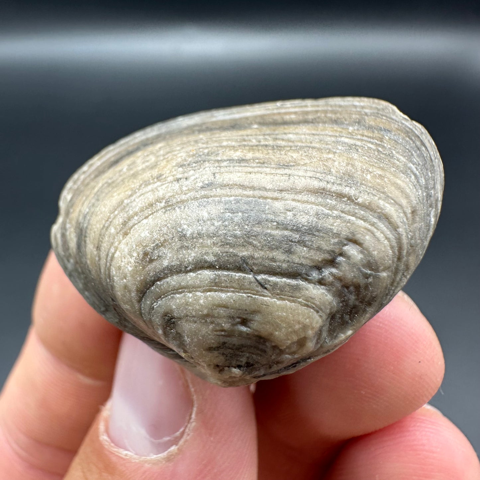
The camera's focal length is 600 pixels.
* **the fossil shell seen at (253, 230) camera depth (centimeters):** 7.6
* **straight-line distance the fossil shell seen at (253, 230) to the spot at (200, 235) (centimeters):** 0.7
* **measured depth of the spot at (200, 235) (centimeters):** 7.7
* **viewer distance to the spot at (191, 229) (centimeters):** 7.7
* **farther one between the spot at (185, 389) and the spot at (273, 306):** spot at (185, 389)
